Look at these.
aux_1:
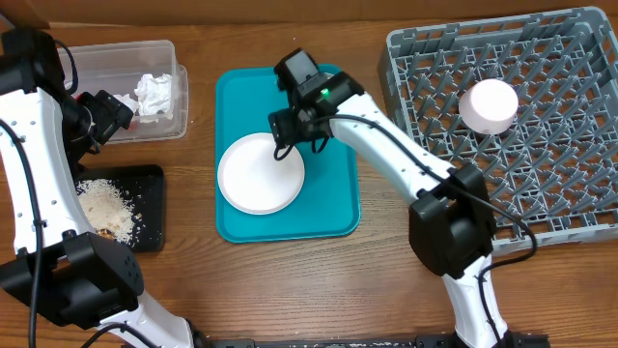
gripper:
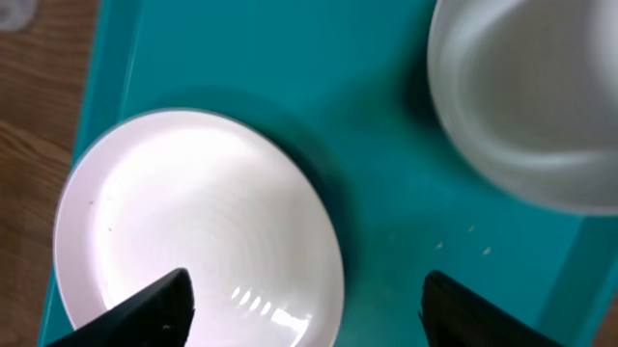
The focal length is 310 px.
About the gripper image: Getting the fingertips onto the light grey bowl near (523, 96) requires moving 10.9 cm right, 4.1 cm up and 8.8 cm forward.
